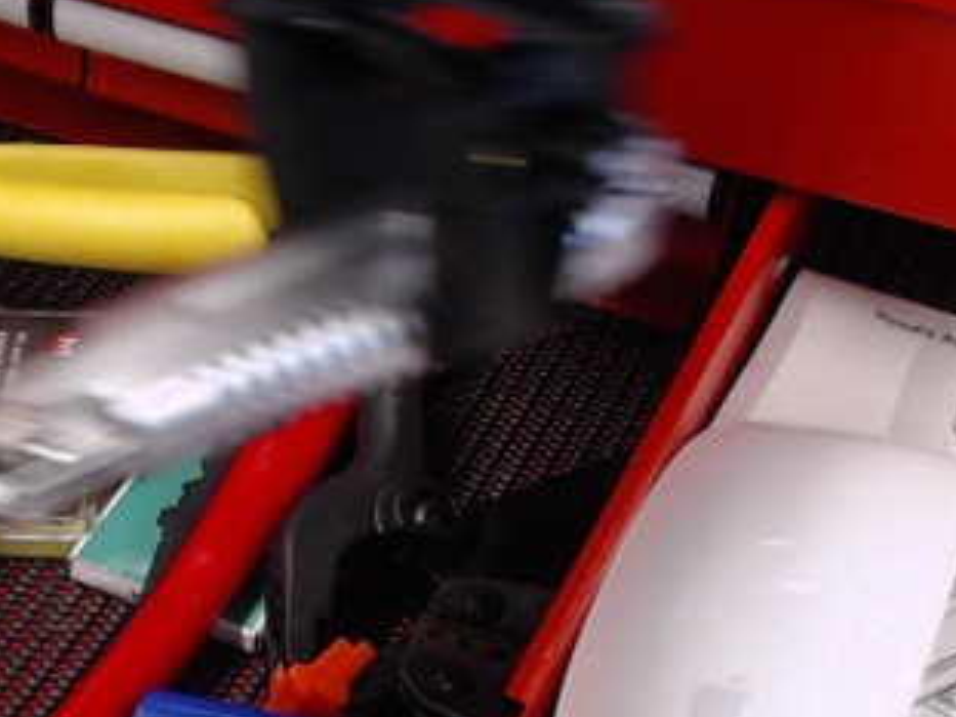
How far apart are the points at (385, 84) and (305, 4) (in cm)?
2.2
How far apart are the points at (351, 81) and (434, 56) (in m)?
0.02
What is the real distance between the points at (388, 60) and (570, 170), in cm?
4.0
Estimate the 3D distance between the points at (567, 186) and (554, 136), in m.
0.007
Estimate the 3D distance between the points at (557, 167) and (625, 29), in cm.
2.6
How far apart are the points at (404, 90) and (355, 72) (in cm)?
1.2
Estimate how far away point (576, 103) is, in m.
0.27
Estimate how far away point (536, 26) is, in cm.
25.2
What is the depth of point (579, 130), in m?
0.26
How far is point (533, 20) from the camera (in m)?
0.25
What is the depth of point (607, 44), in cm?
24.5
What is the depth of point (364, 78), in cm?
29.5
